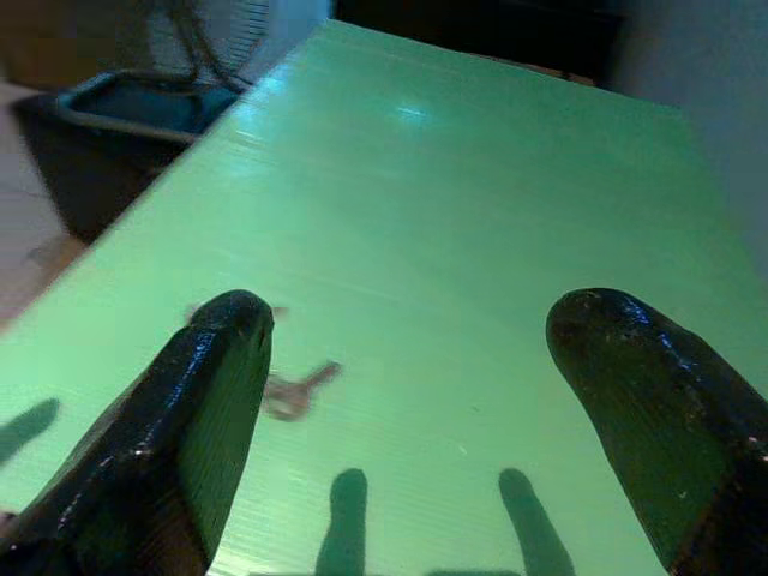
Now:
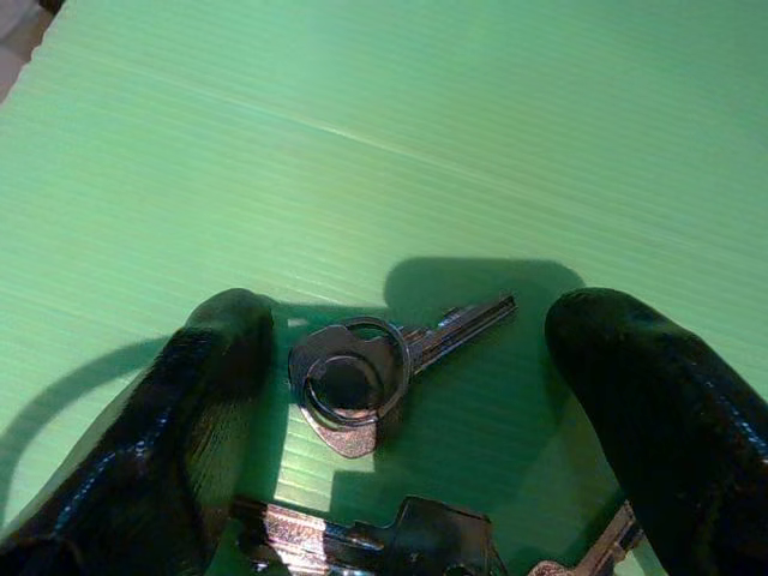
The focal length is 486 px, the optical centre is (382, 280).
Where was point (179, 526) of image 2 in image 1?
on the gripper
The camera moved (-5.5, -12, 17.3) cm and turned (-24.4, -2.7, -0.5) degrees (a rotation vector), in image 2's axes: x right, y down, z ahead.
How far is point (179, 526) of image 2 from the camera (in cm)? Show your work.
Same point in image 1: it moves with the camera, so can't triangulate
Depth by eye ≈ 6.4 cm
